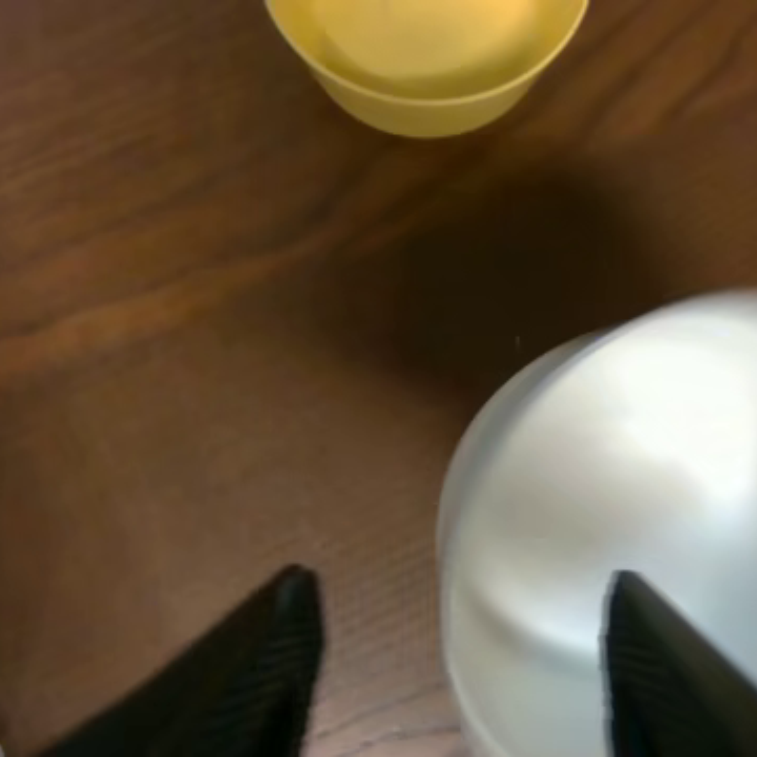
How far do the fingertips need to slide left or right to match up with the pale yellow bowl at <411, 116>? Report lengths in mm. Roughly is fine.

16 left

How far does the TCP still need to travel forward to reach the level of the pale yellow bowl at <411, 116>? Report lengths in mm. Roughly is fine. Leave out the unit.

182

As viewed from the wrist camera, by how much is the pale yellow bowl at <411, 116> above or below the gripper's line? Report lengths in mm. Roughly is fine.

55 up

